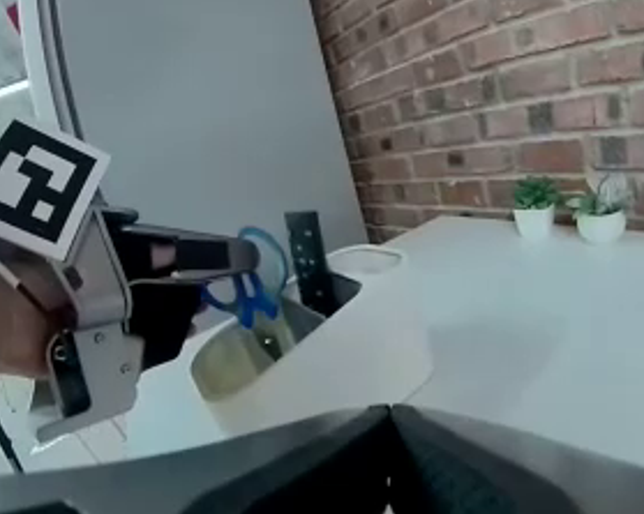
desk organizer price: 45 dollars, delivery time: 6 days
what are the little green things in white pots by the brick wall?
they're small potted plants.
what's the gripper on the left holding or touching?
a pair of blue scissors
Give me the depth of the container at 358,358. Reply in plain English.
From the viewpoint of this photo, the container at 358,358 is 23.2 cm away.
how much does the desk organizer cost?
45 dollars
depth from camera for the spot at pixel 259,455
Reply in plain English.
The spot at pixel 259,455 is at a depth of 7.8 cm.
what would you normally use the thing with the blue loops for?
cutting things like paper
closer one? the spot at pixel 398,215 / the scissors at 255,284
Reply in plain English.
Of the spot at pixel 398,215 and the scissors at 255,284, the one in front from the camera's view is the scissors at 255,284.
